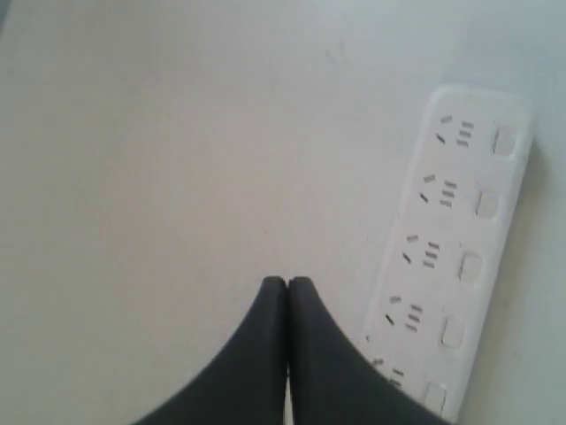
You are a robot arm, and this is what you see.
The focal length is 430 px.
Is the power strip at [455, 240] at less than 180 mm from the camera? Answer yes or no.
Answer: No.
Looking at this photo, what's the depth of the point at [443, 170]?
Answer: 303 mm.
Which is farther out, the point at [21, 135] or the point at [148, 260]?
Answer: The point at [21, 135].
Give me the range from the camera to the point at [392, 63].
Answer: 360 mm.
Work out how far the point at [36, 88] is from the camera's viewpoint.
Answer: 503 mm.
Please determine how far apart the point at [148, 260] and the point at [392, 63] are.
Answer: 278 mm.
700 mm — is the point at [387, 166] closer than that to the camera? Answer yes or no.
Answer: Yes.
